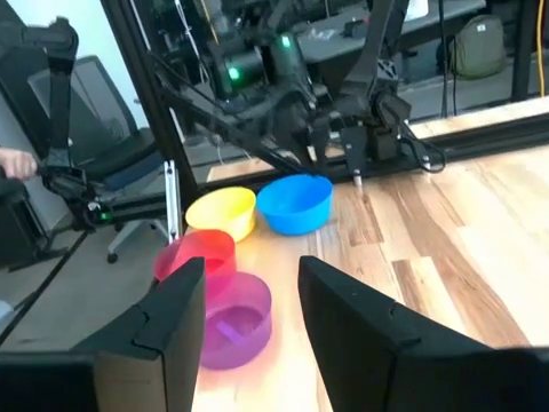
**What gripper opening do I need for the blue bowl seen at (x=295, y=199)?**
11.5 centimeters

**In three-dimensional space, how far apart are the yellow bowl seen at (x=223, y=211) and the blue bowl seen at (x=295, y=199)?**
12.5 centimeters

